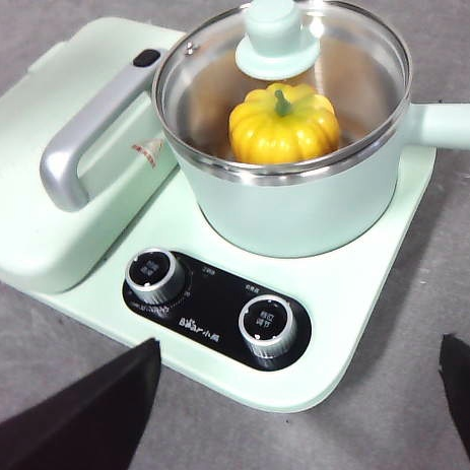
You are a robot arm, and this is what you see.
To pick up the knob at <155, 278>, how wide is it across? Probably around 3.2cm.
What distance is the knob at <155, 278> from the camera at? It's roughly 29.1cm from the lens.
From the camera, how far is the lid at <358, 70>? Close to 30.3cm.
